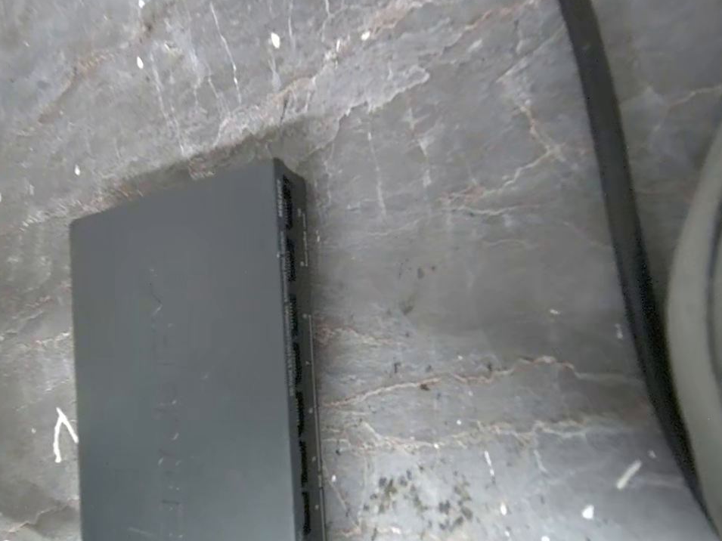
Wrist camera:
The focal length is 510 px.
The distance between the lens and the spot at pixel (355, 57) is 0.174 meters.
The depth of the spot at pixel (139, 287) is 0.175 meters.
In camera coordinates, the spot at pixel (326, 96) has a depth of 0.178 meters.
The segment joining the spot at pixel (636, 525) and the spot at pixel (139, 287) has a length of 0.162 meters.
How much farther the spot at pixel (93, 28) is than the spot at pixel (469, 401) from the camera: 0.086 meters.
